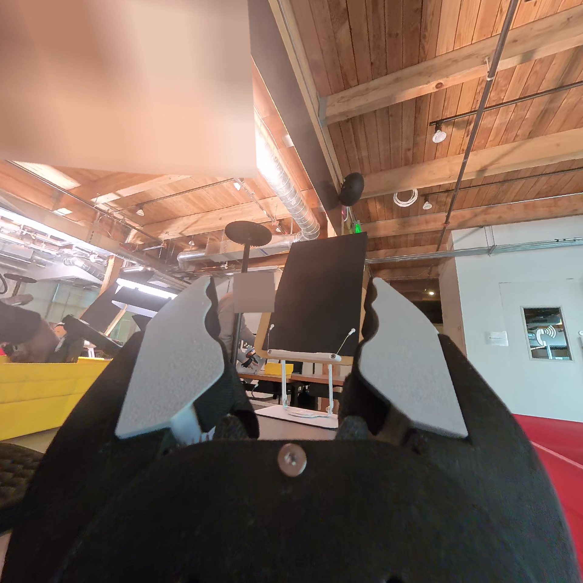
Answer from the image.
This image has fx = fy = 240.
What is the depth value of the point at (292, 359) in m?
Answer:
0.68
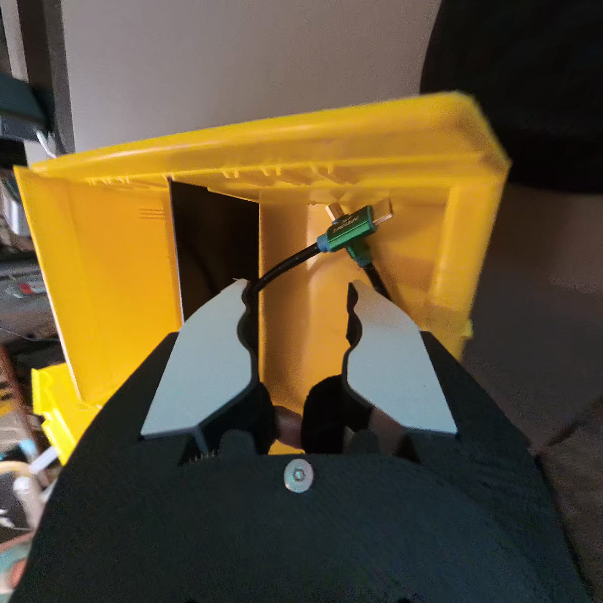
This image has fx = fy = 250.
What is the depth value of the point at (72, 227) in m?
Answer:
0.21
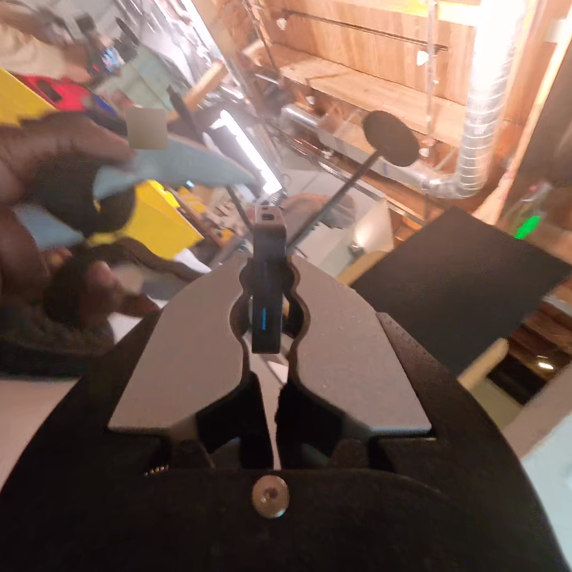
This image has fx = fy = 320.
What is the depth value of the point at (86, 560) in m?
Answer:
0.04
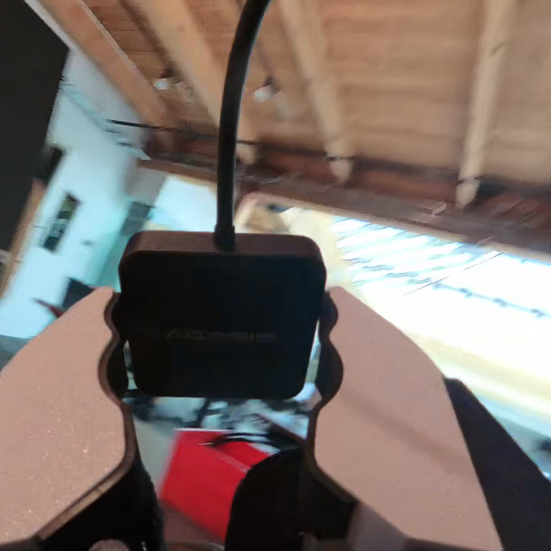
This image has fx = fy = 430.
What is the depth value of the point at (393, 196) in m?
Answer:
4.97
